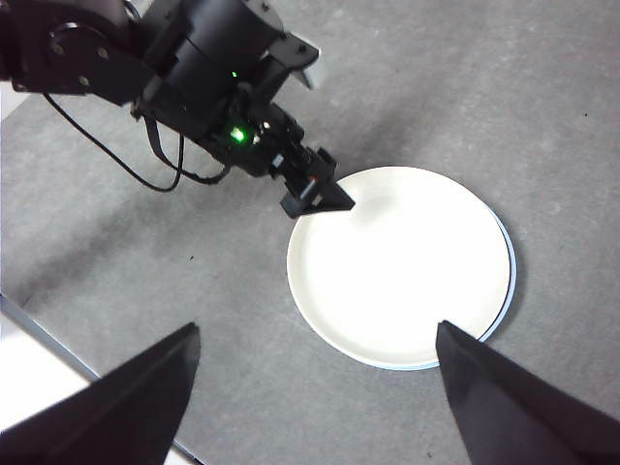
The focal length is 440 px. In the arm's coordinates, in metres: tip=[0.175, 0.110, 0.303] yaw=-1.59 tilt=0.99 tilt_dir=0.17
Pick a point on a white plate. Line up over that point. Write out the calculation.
White plate: at (401, 267)
Where the gripper would land: (412, 461)
Gap right in the picture ≈ 0.009 m (as if seen from straight overhead; perspective puts the point's pixel left of the landing spot)
Gap up in the picture ≈ 0.169 m
Picture right, in the arm's axes = (cos(yaw), sin(yaw)) = (cos(-1.59), sin(-1.59)) = (-0.019, -1.000)
Picture up, in the arm's axes = (-sin(yaw), cos(yaw)) = (1.000, -0.019)
Move = gap right × picture right + gap up × picture up = 0.009 × (-0.019, -1.000) + 0.169 × (1.000, -0.019) = (0.169, -0.012) m
Target = tip + move = (0.175, 0.110) + (0.169, -0.012) = (0.344, 0.098) m
Length of the move = √(0.169² + (-0.012)²) = 0.169 m
Lined up before the move (within 0.02 m)? 0.169 ≥ 0.02, so no
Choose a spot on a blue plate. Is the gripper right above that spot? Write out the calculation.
Blue plate: at (511, 282)
Where the gripper would land: (412, 461)
Gap right in the picture ≈ 0.103 m
Gap up in the picture ≈ 0.139 m
Picture right, in the arm's axes = (cos(yaw), sin(yaw)) = (cos(-1.59), sin(-1.59)) = (-0.019, -1.000)
Picture up, in the arm's axes = (-sin(yaw), cos(yaw)) = (1.000, -0.019)
Move = gap right × picture right + gap up × picture up = 0.103 × (-0.019, -1.000) + 0.139 × (1.000, -0.019) = (0.137, -0.106) m
Target = tip + move = (0.175, 0.110) + (0.137, -0.106) = (0.312, 0.004) m
Length of the move = √(0.137² + (-0.106)²) = 0.173 m
Lined up (within 0.02 m)? 0.173 ≥ 0.02, so no
